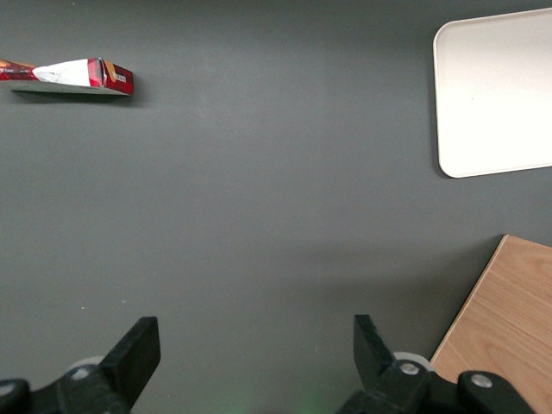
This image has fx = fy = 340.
(1) Does this frame include the red cookie box?
Solution: Yes
(2) Depth reading at the pale tray, in millimetres?
Solution: 587 mm
